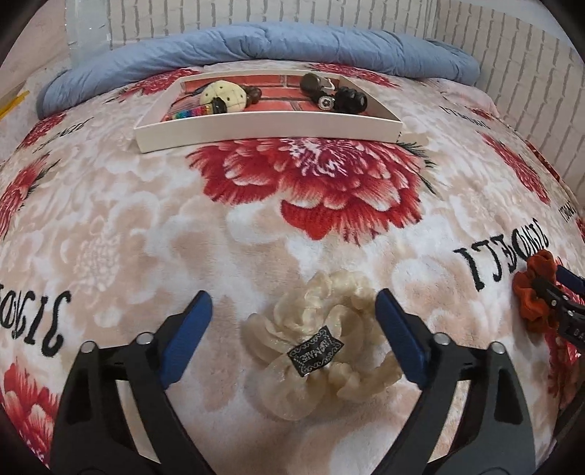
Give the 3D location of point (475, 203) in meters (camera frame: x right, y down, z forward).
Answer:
(0.228, -0.037, 0.211)

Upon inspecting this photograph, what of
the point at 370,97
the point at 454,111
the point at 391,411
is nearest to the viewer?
the point at 391,411

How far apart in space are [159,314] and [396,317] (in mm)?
128

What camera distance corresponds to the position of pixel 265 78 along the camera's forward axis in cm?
36.6

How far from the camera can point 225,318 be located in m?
0.117

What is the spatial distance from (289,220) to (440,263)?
127 millimetres

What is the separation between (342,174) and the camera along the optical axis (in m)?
0.210

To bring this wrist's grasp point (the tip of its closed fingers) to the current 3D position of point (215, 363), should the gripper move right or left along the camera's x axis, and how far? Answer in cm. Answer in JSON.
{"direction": "left", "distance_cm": 4.0}

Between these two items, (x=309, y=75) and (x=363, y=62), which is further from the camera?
(x=363, y=62)

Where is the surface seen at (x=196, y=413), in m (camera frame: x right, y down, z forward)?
(-0.049, 0.093, 0.080)

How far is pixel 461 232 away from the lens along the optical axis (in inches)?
6.99

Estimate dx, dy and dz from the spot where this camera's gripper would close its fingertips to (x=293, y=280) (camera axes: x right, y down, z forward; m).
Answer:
(0.001, -0.006, 0.006)

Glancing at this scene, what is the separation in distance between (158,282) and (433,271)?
0.195 m

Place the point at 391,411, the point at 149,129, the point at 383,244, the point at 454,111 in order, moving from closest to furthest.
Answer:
the point at 391,411 < the point at 383,244 < the point at 149,129 < the point at 454,111

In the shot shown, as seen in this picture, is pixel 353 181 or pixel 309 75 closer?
pixel 353 181

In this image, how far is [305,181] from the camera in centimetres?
19.6

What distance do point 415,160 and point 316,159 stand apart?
0.467 feet

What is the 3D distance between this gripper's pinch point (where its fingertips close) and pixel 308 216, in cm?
6.3

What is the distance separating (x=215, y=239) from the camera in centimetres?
15.1

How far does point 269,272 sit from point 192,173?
12.4 cm

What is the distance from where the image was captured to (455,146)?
0.298 m

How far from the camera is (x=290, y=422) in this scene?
8.3 cm

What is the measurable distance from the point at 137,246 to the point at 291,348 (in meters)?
0.130

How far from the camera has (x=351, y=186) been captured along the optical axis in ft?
0.664

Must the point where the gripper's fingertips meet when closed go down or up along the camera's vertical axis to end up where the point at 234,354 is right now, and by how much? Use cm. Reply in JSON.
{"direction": "down", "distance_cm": 3.0}

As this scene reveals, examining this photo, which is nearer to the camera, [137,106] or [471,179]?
[471,179]

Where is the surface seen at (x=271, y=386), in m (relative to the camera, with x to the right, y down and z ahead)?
(-0.010, 0.075, 0.092)
